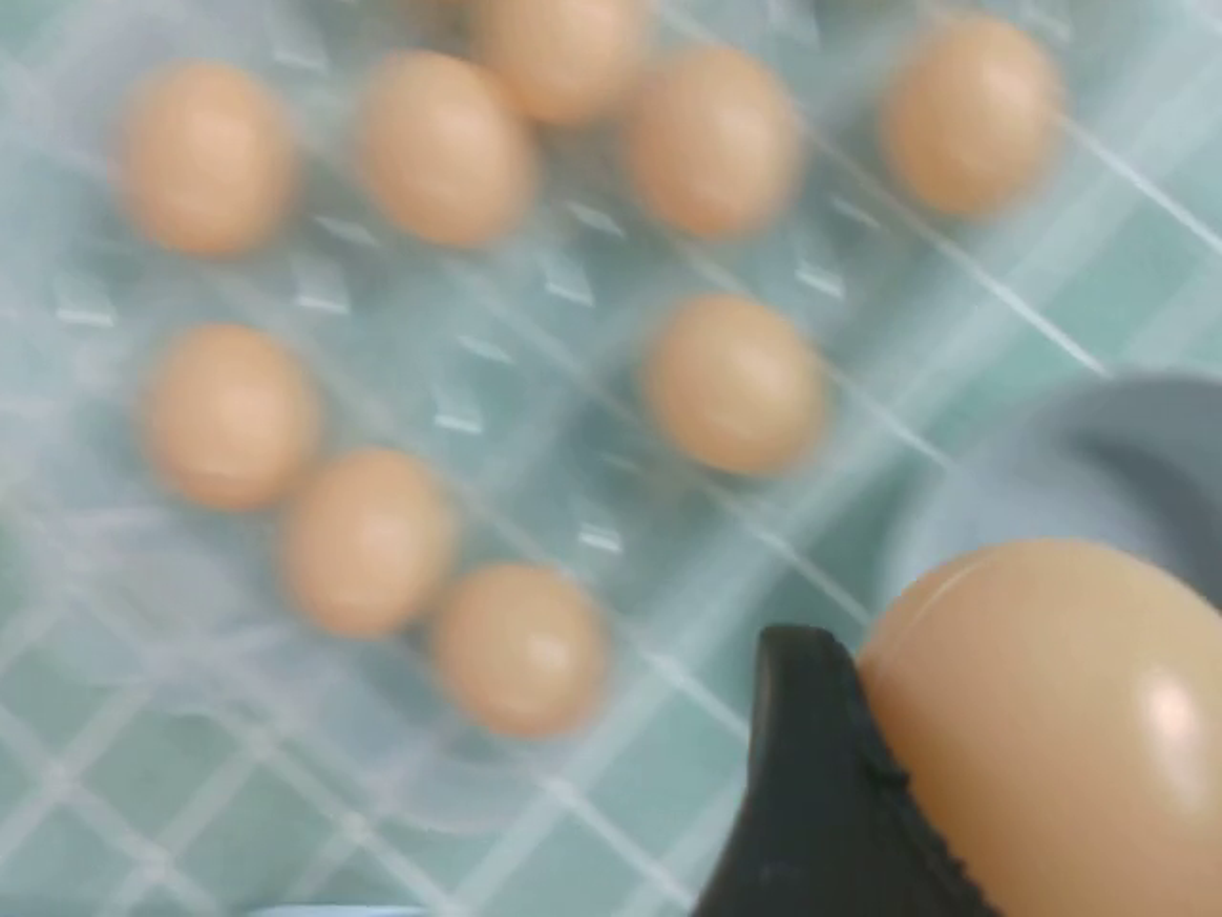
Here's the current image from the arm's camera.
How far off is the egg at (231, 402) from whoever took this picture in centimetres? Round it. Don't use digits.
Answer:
Thirty-one centimetres
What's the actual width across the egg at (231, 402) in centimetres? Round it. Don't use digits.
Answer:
Five centimetres
